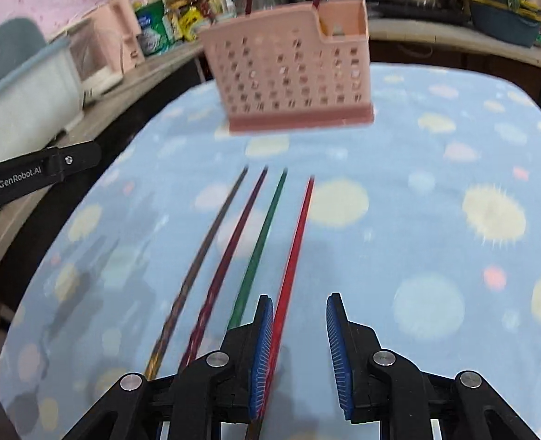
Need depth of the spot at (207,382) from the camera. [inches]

2.6 in

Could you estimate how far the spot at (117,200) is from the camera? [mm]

338 mm

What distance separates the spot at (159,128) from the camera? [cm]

45.5 cm

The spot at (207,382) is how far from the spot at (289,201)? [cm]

19.9 cm

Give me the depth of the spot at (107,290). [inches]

9.5 in

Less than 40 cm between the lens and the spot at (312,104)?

yes

